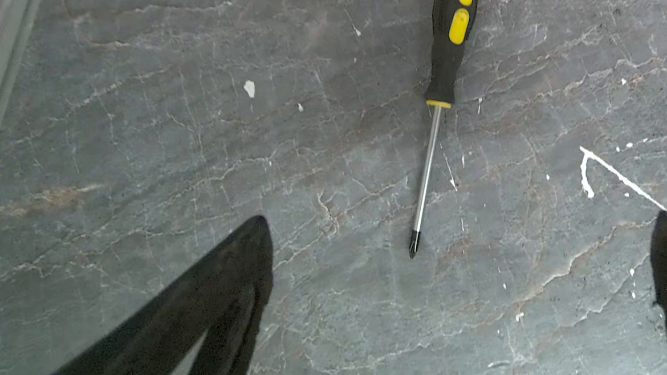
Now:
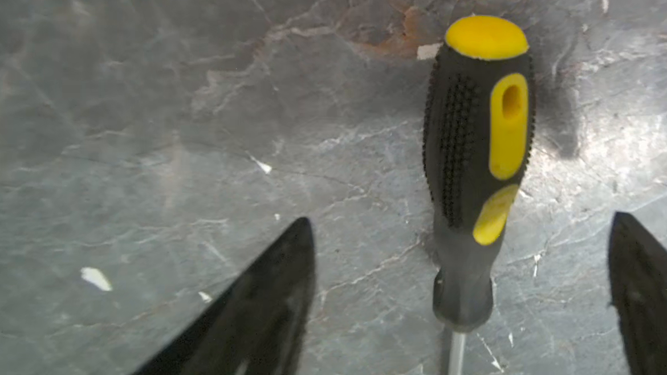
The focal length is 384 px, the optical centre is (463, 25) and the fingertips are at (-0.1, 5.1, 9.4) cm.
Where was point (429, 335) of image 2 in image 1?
[416, 150]
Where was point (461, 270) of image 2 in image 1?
[441, 57]
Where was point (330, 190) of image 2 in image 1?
[384, 47]
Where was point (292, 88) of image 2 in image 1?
out of view
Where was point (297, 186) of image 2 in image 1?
[369, 43]
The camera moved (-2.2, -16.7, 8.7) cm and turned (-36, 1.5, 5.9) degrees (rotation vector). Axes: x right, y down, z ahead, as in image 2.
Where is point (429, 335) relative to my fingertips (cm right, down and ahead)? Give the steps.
In image 1: (416, 150)
Lens distortion: small
Corrected for the turn = (416, 150) rotated by (36, -1.5, -5.9) degrees = (406, -94)
Shift in y = -94 - 335 = -429 px
Pixels from centre = -94 - 25 = -119 px
Depth = (focal length · move down - pixels from centre · move ahead) / shift = (384 · (-16.7) - (-119) · 8.7) / (-429) = (-6412.8 - (-1035.3)) / (-429) = -5377.5 / (-429) = 12.5 cm
Right of the camera ≈ -1.1 cm
Down from the camera ≈ 9.5 cm
From the fingertips = (right, down, depth) - fingertips = (-1.1, 9.5, 12.5) - (-0.1, 5.1, 9.4) = (-1.0, 4.4, 3.1) cm
Would closing now pinch that exact spot? no
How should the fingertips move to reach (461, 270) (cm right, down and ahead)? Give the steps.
In image 1: (441, 57)
Lens distortion: small
Corrected for the turn = (441, 57) rotated by (36, -1.5, -5.9) degrees = (416, -204)
Shift in y = -204 - 270 = -474 px
Pixels from centre = -204 - 25 = -229 px
Depth = (focal length · move down - pixels from centre · move ahead) / shift = (384 · (-16.7) - (-229) · 8.7) / (-474) = (-6412.8 - (-1992.3)) / (-474) = -4420.5 / (-474) = 9.3 cm
Right of the camera ≈ 0.0 cm
Down from the camera ≈ 5.6 cm
From the fingertips = (right, down, depth) - fingertips = (0.0, 5.6, 9.3) - (-0.1, 5.1, 9.4) = (0.1, 0.5, -0.1) cm
Would closing now pinch that exact spot? yes
